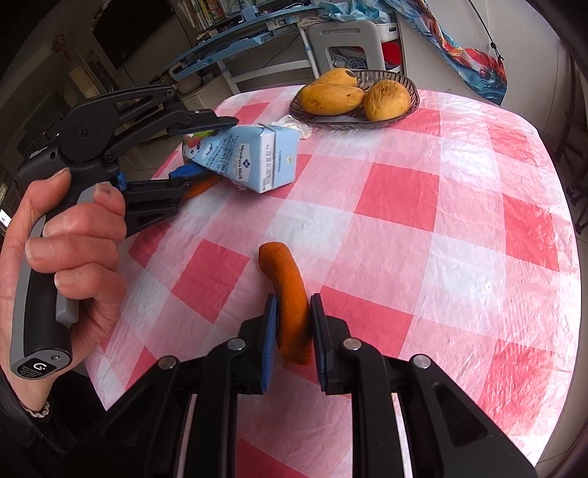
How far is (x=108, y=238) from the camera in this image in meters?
0.111

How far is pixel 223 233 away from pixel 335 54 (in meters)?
1.092

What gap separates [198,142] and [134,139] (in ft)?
0.222

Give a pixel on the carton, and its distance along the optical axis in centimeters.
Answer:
(254, 158), 15.1 centimeters

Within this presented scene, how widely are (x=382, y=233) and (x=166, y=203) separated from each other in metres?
0.187

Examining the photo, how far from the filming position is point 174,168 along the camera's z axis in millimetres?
270

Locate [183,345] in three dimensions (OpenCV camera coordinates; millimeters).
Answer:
(-80, 72, 139)

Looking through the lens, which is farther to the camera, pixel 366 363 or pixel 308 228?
pixel 308 228

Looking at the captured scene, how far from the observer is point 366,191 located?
0.156m

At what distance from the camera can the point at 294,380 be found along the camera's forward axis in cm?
10.8

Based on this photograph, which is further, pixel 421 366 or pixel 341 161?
pixel 341 161

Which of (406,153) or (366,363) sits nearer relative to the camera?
(366,363)

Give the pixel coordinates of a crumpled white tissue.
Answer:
(294,123)

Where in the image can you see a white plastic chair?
(342, 40)

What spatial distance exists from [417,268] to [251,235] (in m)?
0.117

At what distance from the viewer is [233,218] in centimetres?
18.4

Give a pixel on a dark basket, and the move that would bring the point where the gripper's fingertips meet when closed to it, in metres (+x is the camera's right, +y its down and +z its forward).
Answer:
[415,103], offset (0.119, -0.178, 0.037)

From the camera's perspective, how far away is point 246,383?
62 mm

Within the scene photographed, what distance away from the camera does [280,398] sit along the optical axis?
0.105 m

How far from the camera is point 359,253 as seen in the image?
135 mm

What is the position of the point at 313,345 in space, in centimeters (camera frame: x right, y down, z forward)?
(0.9, 4.7, 10.1)
